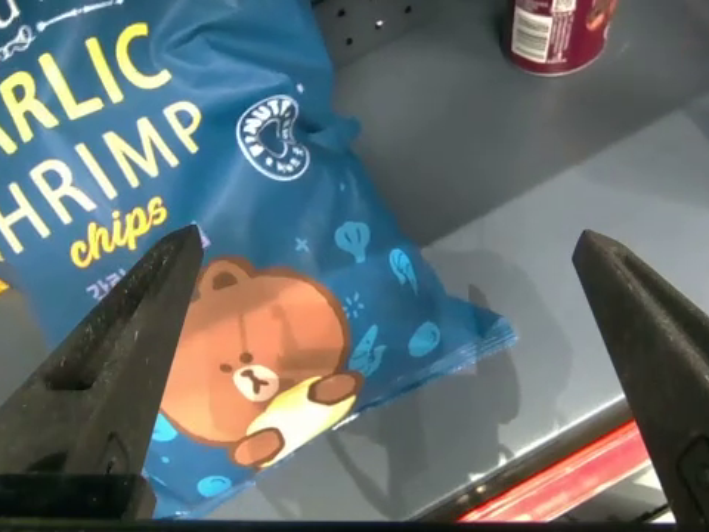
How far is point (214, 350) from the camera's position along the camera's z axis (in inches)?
7.03

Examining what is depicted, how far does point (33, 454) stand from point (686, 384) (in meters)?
0.104

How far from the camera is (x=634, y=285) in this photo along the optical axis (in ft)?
0.328

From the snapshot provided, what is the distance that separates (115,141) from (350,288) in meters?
0.097

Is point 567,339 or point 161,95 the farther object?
point 567,339

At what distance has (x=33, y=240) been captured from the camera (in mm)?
148

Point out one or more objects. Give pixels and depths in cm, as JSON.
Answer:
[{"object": "blue chip bag", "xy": [99, 148], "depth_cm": 15.1}]

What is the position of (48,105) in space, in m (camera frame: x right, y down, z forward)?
(-0.091, -0.048, 0.145)

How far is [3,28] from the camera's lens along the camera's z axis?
145 mm

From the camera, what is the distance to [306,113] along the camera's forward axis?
0.195m

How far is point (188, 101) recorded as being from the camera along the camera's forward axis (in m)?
0.170

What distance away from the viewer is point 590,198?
0.283 metres

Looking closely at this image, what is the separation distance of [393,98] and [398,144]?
0.041 meters

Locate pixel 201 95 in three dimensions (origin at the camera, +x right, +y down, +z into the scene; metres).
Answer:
(-0.053, -0.060, 0.171)

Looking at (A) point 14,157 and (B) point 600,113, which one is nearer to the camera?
(A) point 14,157

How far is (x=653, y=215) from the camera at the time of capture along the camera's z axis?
27.1 centimetres

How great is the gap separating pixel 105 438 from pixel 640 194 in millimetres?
293

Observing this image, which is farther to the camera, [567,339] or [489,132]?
[489,132]
